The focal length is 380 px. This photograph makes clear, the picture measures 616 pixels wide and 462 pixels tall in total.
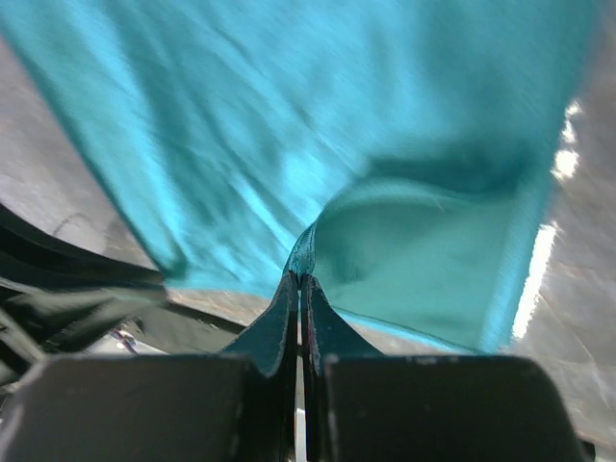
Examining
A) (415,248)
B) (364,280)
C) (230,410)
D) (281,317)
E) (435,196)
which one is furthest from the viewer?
(364,280)

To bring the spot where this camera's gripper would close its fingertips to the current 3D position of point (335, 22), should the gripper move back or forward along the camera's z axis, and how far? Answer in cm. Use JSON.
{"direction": "back", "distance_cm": 2.2}

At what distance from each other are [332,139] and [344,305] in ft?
0.39

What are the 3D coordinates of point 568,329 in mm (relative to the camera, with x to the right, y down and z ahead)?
(122, 45, 173)

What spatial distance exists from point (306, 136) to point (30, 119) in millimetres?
215

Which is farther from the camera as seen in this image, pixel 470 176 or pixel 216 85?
pixel 216 85

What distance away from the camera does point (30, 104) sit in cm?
24.3

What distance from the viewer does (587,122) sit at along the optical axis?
0.12 meters

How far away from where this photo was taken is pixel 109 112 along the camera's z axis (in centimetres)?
21.3

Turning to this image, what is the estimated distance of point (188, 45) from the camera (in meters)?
0.16

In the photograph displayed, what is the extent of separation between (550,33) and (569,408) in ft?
0.67

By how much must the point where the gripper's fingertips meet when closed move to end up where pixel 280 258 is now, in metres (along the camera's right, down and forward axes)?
(-0.014, -0.004, 0.085)

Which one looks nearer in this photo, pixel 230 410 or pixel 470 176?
pixel 230 410

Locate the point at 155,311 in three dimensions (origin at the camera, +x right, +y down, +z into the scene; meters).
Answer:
(-0.164, 0.086, 0.408)

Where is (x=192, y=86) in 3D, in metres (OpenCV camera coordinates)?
(-0.052, -0.067, 0.173)

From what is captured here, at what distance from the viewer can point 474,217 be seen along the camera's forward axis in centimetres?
15.4

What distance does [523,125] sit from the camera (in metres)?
0.12

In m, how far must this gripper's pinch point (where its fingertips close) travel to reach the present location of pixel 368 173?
0.06

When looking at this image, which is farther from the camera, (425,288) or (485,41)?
(425,288)

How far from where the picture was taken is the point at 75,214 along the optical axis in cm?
33.0

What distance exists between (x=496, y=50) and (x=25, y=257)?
26.3 cm

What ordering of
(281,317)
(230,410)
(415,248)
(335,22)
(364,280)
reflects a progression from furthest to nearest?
(364,280) → (415,248) → (335,22) → (281,317) → (230,410)

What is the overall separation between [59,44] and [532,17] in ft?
0.70

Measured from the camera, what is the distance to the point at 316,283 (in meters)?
0.14

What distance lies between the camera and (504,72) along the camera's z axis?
11.5 centimetres

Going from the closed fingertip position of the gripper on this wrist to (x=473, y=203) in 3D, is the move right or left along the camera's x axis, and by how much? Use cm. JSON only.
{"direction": "right", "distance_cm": 6.9}

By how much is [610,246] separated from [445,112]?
8.0 cm
